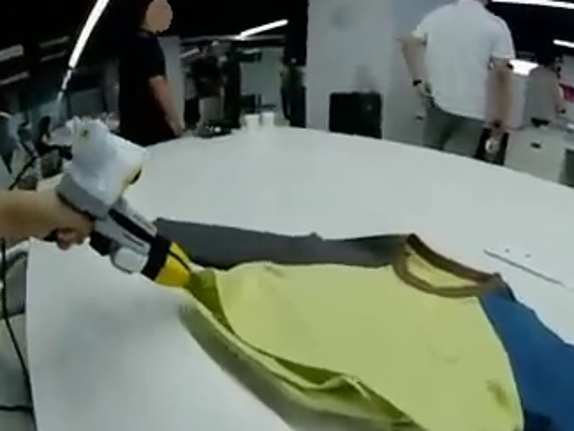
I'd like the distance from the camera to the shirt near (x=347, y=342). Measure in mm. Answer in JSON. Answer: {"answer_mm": 316}
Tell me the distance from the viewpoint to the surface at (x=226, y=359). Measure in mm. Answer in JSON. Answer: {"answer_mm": 313}
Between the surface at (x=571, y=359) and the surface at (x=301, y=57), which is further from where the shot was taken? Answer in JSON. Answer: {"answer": "surface at (x=301, y=57)"}
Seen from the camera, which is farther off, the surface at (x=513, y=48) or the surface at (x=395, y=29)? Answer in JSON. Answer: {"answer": "surface at (x=395, y=29)"}
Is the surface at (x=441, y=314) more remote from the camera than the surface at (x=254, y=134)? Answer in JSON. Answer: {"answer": false}
